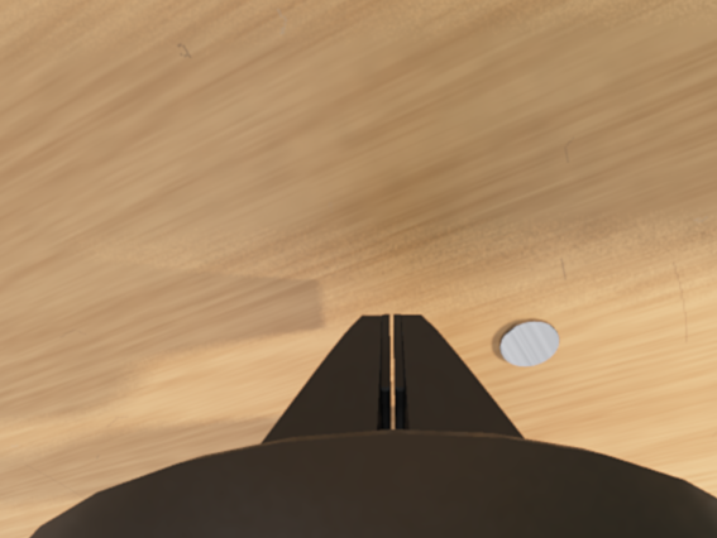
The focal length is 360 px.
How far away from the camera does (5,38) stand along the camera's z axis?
9.2 cm

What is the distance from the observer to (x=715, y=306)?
0.10 m

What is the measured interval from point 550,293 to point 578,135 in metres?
0.05

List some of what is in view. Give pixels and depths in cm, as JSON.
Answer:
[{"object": "coin", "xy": [529, 342], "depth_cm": 11.5}]

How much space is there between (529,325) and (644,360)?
4.7 centimetres

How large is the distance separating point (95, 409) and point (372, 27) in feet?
0.55

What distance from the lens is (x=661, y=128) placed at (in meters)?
0.08

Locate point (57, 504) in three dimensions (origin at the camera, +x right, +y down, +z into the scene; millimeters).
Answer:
(-147, 117, 192)

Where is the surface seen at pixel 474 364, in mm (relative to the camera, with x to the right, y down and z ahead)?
(42, 34, 124)

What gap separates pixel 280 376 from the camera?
0.14 metres

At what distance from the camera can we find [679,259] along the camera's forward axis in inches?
3.84

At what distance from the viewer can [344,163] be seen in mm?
96

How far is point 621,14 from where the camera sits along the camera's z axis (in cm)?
7.4

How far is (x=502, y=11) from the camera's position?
77 millimetres
